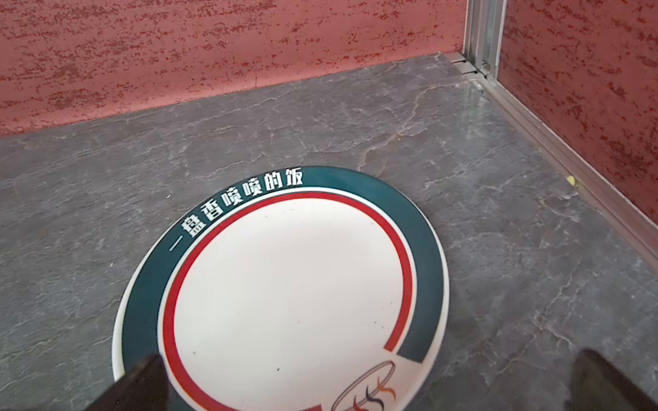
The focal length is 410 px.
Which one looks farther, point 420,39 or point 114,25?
point 420,39

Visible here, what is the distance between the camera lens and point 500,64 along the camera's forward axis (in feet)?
1.552

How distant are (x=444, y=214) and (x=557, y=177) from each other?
93mm

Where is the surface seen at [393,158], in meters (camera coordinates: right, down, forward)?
(0.055, -0.038, 0.334)

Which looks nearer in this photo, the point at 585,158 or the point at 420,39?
the point at 585,158

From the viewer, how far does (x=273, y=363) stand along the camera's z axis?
228 mm

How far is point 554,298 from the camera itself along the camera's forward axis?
0.231m

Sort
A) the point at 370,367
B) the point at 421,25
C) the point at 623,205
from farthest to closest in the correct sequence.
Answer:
the point at 421,25, the point at 623,205, the point at 370,367

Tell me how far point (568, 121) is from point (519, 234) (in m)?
0.189

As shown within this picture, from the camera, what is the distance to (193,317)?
25.1 centimetres

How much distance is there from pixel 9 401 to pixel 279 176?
18.3 centimetres

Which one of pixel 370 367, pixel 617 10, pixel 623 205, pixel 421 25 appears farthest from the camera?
pixel 421 25

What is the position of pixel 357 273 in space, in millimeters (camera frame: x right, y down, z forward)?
(19, 37, 257)

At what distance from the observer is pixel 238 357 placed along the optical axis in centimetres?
23.3

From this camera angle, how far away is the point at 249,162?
1.154 feet

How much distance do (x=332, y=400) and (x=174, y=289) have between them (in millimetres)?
115

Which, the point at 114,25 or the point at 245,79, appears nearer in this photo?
the point at 114,25

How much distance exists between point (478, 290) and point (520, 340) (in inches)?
1.33

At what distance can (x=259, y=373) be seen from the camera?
0.225 m

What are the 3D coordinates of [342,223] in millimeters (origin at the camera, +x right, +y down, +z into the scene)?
(11, 10, 284)

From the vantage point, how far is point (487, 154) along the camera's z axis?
32.2cm

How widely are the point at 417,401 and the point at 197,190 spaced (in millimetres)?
218

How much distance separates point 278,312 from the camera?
248mm
